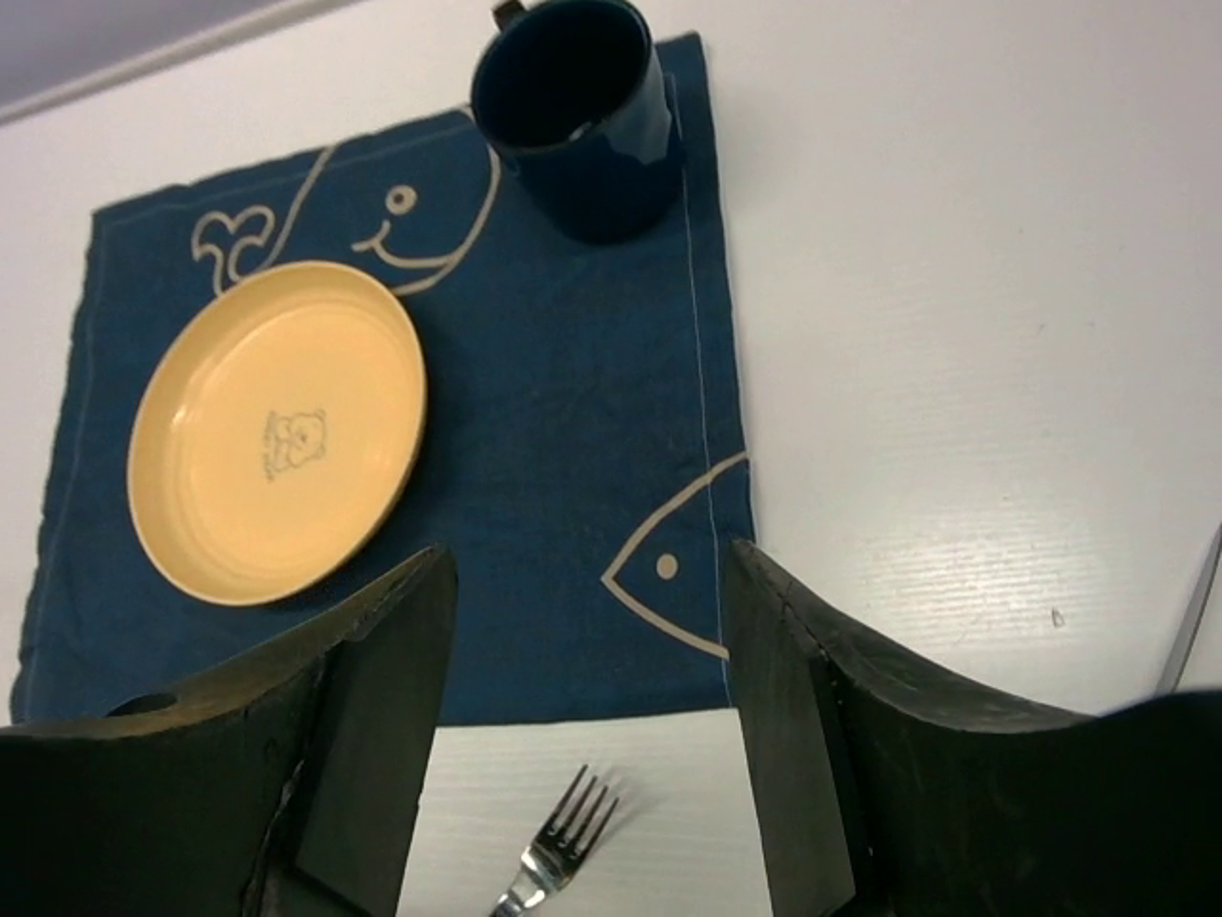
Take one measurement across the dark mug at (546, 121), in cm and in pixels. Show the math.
True span ≈ 9.5 cm
Endpoints: (476, 121), (676, 121)
Apparent span = 676 - 476 = 200 px
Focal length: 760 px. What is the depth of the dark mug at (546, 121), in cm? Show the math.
Distance = focal length · true span / apparent span = 760 · 9.5 / 200 = 36.1 cm
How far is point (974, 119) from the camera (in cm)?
36.1
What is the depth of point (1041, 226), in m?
0.34
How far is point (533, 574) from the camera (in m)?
0.37
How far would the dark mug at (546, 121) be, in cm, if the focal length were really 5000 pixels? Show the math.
Distance = focal length · true span / apparent span = 5000 · 9.5 / 200 = 237.5 cm
